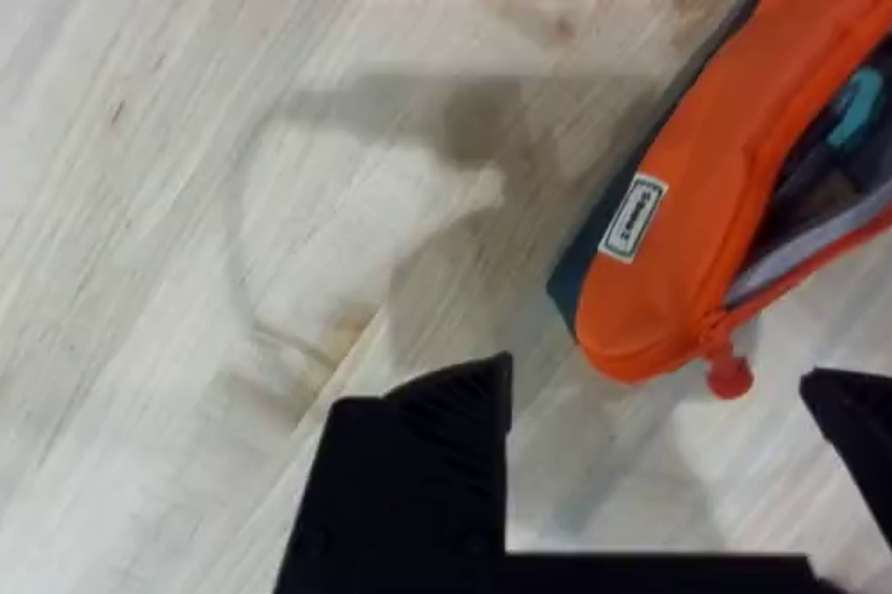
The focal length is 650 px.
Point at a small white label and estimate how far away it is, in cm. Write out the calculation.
Position in the image: (628, 216)
Opposite edges: (612, 258), (652, 176)
Span in the image = sqrt((652 - 612)^2 + (258 - 176)^2) = 91 px
Real span ≈ 3.8 cm
Depth = focal length * real span / span in the image = 650 * 3.8 / 91 = 27.1 cm
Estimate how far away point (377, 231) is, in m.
0.32
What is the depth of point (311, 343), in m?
0.32
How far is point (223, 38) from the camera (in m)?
0.29
